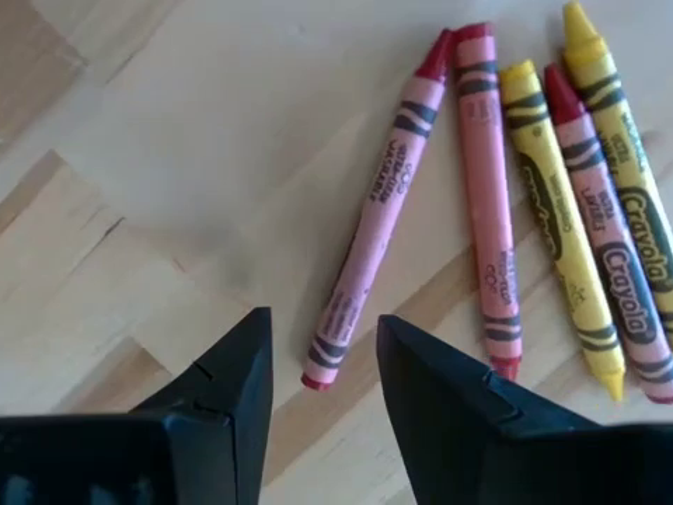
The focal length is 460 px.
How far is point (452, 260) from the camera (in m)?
0.12
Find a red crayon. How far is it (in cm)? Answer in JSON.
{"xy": [476, 42], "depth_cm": 10.0}
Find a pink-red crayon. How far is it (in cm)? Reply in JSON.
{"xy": [422, 93], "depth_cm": 10.3}
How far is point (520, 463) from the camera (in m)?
0.05
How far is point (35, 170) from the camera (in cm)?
11.3
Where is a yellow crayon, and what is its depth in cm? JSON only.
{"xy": [588, 56], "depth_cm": 10.1}
